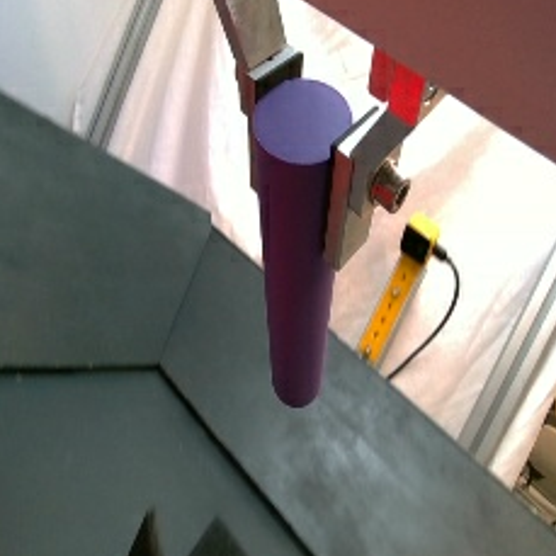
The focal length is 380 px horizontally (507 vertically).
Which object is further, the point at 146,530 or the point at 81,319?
the point at 81,319

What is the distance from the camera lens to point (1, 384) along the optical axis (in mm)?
338

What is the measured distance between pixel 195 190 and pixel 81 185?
0.350m

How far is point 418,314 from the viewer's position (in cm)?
60.4

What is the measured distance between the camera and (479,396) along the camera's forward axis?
0.534 metres

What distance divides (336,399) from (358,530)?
0.124m

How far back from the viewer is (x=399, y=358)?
0.608 m

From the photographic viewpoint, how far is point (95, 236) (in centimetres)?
45.1

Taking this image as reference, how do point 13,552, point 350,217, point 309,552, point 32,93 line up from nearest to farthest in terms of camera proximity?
1. point 350,217
2. point 13,552
3. point 309,552
4. point 32,93

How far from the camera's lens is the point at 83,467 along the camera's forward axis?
1.055 ft

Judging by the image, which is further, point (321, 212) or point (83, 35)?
point (83, 35)

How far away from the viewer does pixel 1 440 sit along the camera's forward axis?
0.968ft

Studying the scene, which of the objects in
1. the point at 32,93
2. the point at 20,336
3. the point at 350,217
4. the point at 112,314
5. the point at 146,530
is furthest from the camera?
the point at 32,93

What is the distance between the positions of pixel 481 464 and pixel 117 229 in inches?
19.87

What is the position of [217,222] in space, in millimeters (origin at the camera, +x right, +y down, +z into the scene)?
(-116, -80, 733)

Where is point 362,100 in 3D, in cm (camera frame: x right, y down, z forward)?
(15.5, -24.3, 69.4)

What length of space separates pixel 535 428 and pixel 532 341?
8.6 centimetres

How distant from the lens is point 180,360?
517mm

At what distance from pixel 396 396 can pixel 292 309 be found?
39.6 cm

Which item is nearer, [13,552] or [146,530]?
[146,530]

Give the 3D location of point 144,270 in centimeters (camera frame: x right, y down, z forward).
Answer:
(-17.9, -0.7, 51.2)

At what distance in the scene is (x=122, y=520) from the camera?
0.304m

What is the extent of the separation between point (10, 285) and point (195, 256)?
11.21 inches
